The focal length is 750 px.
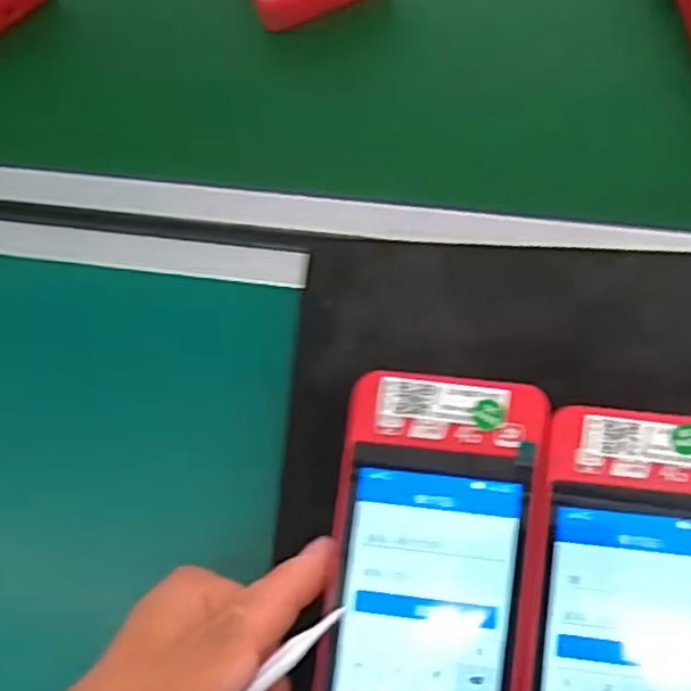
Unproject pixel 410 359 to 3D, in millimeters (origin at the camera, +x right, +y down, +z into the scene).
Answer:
(24, 7, 260)

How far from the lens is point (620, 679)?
19.9cm

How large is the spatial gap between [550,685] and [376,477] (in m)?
0.082

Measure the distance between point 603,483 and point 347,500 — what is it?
0.079 m

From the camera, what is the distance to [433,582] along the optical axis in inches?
8.61

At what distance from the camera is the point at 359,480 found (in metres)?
0.232

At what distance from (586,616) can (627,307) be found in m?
0.106

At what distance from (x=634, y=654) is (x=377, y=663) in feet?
0.254

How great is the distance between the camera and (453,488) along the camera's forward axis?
22.6cm

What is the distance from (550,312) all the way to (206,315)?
18.3 centimetres

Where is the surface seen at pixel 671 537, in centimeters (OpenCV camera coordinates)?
(9.9, 5.9, 21.0)

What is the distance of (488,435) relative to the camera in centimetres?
22.7

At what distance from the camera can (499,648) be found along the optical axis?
0.208 m

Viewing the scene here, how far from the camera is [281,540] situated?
24.9cm

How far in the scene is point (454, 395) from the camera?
0.764ft

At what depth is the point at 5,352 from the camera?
1.123 feet

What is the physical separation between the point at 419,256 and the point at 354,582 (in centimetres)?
11.6

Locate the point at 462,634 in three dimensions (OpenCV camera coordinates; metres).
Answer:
(0.036, 0.089, 0.211)
